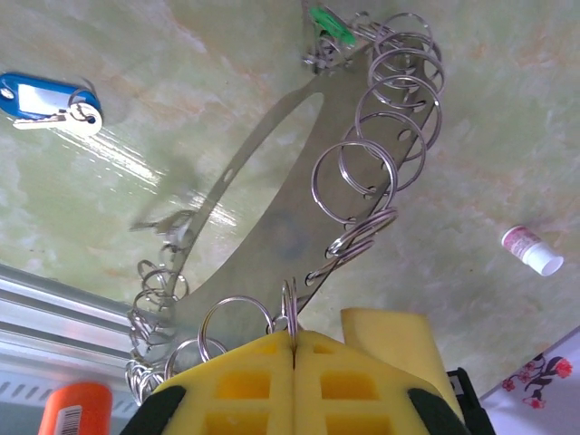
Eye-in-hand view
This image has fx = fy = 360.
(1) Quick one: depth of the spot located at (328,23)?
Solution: ~8.2 inches
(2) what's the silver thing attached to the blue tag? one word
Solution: key
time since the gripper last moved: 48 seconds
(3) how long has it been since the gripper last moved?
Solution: it's been 48 seconds since the gripper last moved.
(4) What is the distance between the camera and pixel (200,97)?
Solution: ~8.3 inches
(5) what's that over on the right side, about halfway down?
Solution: a small bottle or tube with a white cap
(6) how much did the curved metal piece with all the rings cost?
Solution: i can't tell its price from the photo.
